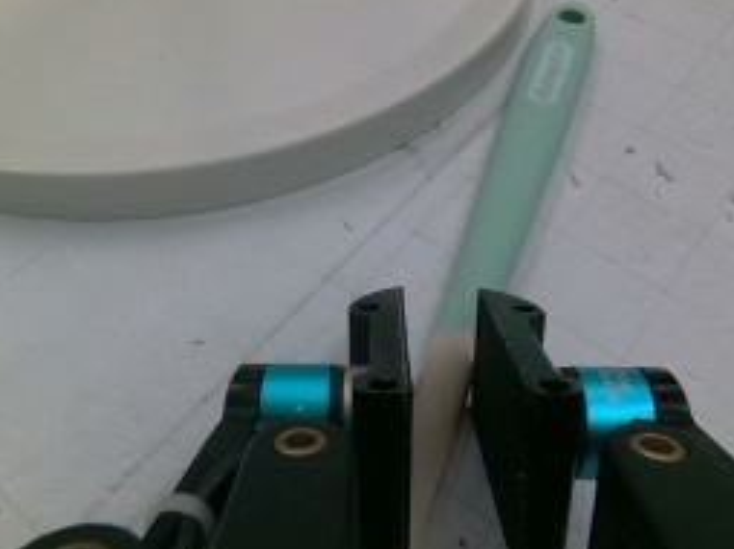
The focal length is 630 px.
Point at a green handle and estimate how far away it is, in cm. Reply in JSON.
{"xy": [541, 105], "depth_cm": 14.5}
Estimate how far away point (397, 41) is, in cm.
14.6
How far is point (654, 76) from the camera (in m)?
0.16
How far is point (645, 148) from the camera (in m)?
0.14
